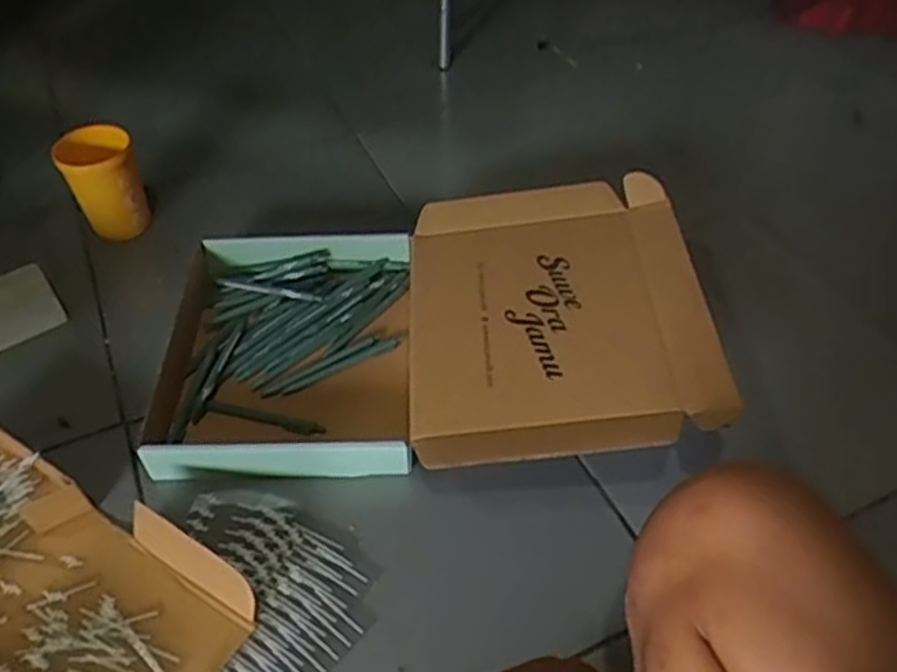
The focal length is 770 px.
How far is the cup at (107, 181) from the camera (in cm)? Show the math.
Edge pixels: (76, 127), (139, 235)
Physical size: about 15.3 cm
Size in the image = sqrt((139 - 76)^2 + (235 - 127)^2) = 125 px
Distance = focal length * physical size / size in the image = 770 * 15.3 / 125 = 94.2 cm
